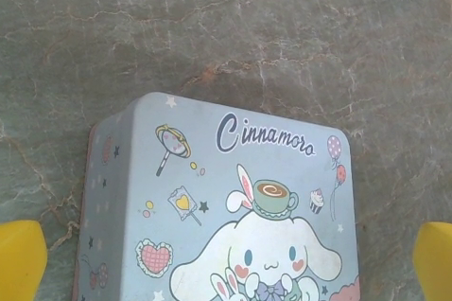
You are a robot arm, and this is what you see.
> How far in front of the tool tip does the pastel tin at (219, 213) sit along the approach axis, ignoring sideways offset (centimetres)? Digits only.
8.2
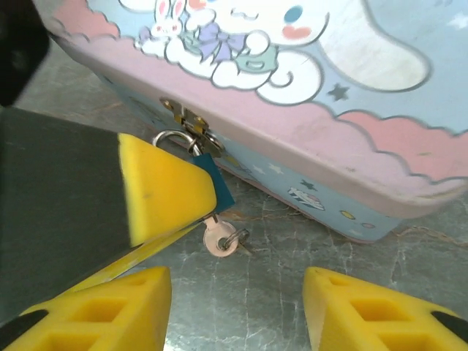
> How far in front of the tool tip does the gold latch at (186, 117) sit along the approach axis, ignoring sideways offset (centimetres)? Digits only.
4.3
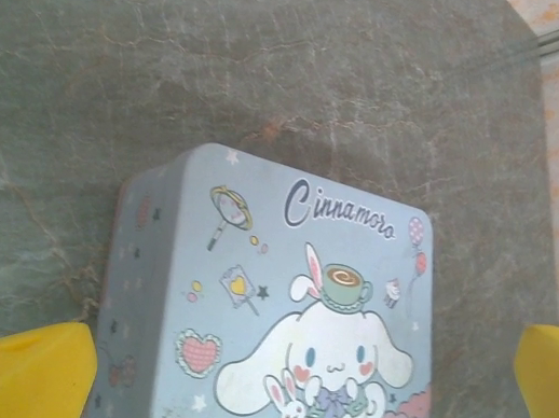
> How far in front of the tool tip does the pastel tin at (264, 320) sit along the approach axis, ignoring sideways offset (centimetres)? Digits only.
6.2
